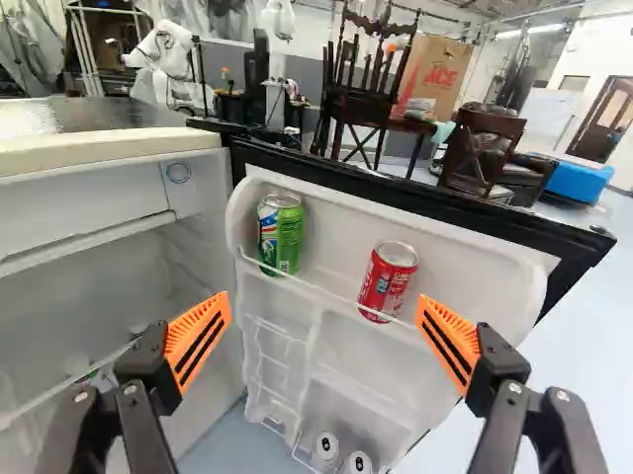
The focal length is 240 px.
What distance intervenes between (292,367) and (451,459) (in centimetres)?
66.2

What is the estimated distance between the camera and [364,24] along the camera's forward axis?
5.349ft

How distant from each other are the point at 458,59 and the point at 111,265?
274.8 cm

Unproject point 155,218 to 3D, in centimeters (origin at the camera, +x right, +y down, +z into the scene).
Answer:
(-30.3, -4.9, 41.4)

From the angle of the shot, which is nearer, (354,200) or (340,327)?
(354,200)

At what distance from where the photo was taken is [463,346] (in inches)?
4.91

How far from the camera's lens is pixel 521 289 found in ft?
0.792

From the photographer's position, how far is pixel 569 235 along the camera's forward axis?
23.2 centimetres

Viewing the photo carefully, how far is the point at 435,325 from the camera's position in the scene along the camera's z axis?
0.511 ft

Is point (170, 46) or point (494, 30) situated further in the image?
point (494, 30)

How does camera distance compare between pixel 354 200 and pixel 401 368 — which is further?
pixel 401 368

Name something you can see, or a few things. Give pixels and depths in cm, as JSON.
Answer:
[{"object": "green can", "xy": [282, 236], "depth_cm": 31.7}]

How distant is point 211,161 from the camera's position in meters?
0.382

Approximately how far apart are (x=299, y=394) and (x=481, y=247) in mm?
468

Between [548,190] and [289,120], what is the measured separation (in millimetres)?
3427

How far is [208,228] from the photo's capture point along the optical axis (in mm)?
474

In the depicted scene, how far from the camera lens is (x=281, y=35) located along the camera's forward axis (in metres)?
1.556

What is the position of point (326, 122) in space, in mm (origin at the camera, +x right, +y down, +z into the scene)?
(-4, -1248, 2384)
